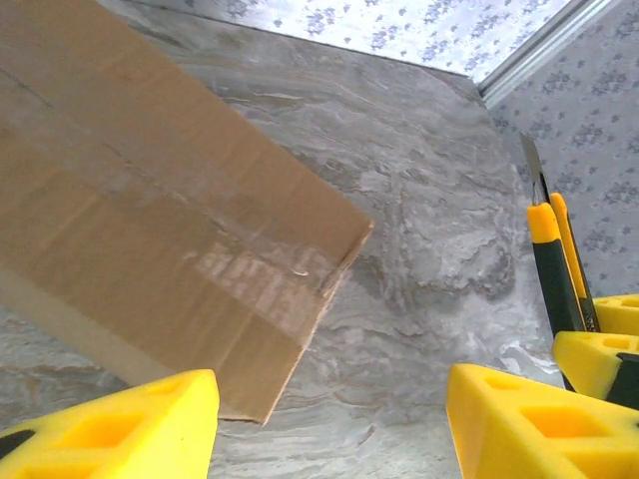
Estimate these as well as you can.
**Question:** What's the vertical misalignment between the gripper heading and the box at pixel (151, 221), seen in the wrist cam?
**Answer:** up by 0.3cm

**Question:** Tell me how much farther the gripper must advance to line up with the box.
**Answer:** approx. 9.4cm

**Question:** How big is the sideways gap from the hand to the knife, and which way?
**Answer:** right by 11.7cm

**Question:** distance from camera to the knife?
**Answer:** approx. 20.4cm

